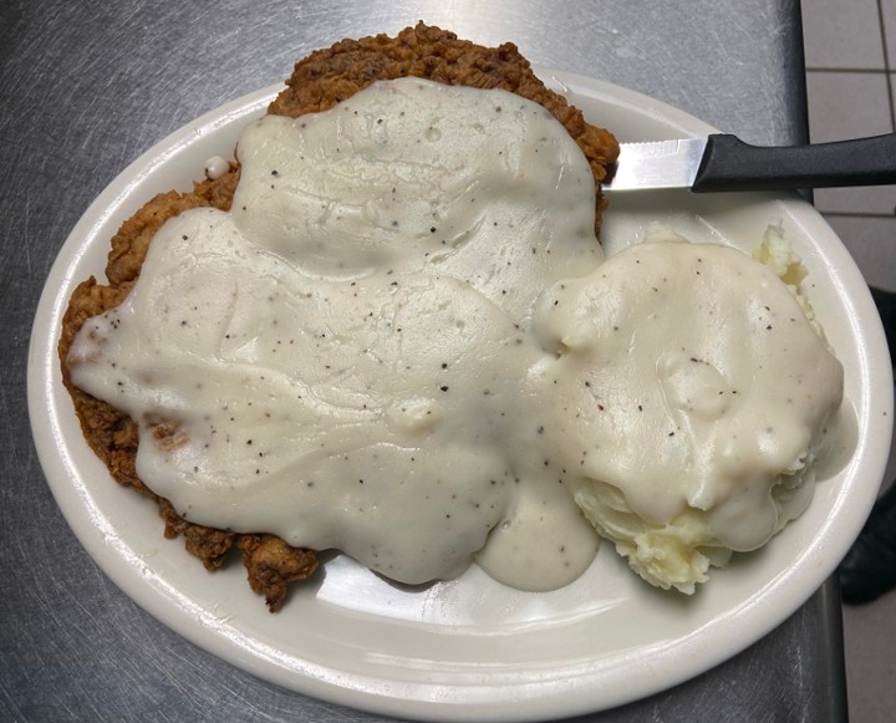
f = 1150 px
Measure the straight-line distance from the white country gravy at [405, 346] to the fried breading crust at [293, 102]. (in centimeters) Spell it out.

Ten centimetres

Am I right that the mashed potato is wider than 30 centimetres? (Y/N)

N

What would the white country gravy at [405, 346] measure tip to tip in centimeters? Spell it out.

Twenty-five centimetres

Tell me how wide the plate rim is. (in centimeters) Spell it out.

Twenty-three centimetres

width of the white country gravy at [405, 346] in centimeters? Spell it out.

Sixteen centimetres

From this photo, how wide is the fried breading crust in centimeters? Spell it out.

Nineteen centimetres

